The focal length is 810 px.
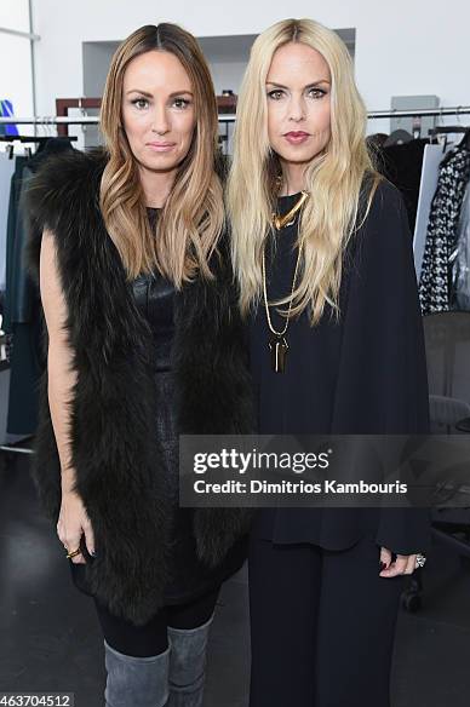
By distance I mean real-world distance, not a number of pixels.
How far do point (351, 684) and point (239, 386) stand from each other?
61 cm

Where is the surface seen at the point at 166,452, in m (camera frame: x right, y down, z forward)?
(-0.13, 0.18, 1.48)

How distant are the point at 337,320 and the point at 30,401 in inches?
98.3

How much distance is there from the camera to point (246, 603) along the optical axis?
289 cm

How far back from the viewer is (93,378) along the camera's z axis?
1.42 metres

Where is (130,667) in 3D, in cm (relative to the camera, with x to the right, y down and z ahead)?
(-20, 59, 153)

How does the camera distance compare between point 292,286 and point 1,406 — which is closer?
point 292,286

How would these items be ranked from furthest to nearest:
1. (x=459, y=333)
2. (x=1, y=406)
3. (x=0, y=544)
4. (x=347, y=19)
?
(x=347, y=19), (x=1, y=406), (x=0, y=544), (x=459, y=333)

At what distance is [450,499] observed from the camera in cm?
271

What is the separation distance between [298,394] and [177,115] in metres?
0.55

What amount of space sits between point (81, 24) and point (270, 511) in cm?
577

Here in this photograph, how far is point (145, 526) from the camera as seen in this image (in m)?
1.46

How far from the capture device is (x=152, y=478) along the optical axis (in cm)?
145

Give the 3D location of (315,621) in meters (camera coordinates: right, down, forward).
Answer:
(0.16, 0.54, 1.62)

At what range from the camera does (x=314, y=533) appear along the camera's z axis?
5.05 feet

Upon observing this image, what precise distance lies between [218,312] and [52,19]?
5848 mm

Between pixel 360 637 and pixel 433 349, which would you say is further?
pixel 433 349

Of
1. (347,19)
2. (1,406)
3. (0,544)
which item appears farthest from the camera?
(347,19)

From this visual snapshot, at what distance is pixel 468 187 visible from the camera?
132 inches

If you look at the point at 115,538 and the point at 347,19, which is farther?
the point at 347,19

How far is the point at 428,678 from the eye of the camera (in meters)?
2.44

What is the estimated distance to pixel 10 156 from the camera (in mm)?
3513

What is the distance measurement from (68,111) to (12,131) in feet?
1.42
